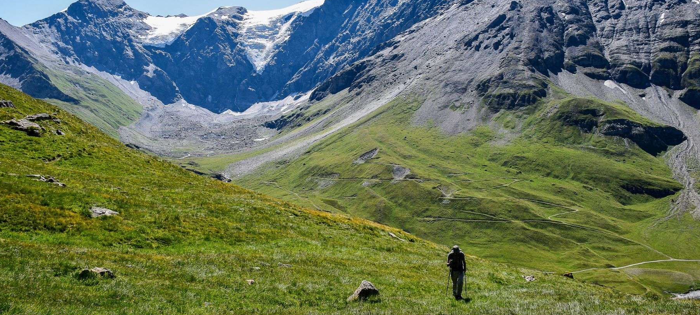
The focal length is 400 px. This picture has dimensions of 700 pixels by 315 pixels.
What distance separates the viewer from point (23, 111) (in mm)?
52167

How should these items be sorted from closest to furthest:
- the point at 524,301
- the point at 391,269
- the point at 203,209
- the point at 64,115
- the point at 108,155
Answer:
the point at 524,301
the point at 391,269
the point at 203,209
the point at 108,155
the point at 64,115

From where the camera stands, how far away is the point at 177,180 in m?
48.6

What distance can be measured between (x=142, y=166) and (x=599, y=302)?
4916cm

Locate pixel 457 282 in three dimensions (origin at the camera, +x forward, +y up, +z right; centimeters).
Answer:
(2237, -703, 605)

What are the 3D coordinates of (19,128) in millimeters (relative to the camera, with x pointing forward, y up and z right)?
(43577, 3112, -35400)

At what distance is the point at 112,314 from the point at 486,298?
17.9 meters

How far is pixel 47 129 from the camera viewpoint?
46946 millimetres

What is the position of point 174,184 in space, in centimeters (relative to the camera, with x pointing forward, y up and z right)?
(4478, -300, -1944)

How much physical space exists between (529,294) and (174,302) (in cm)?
1922

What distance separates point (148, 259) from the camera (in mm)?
21672

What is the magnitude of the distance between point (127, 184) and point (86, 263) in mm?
22922

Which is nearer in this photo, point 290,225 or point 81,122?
point 290,225

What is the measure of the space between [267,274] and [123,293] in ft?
25.9

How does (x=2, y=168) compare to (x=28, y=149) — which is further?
(x=28, y=149)

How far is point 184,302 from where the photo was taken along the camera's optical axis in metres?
16.3

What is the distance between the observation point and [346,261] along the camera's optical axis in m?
29.3

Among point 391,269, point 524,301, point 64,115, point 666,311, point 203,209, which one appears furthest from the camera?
point 64,115

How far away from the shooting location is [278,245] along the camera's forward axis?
104 feet

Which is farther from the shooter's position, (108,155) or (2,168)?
(108,155)

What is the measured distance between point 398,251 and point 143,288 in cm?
2456

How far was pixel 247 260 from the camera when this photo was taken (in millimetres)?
24687

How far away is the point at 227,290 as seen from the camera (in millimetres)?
18912
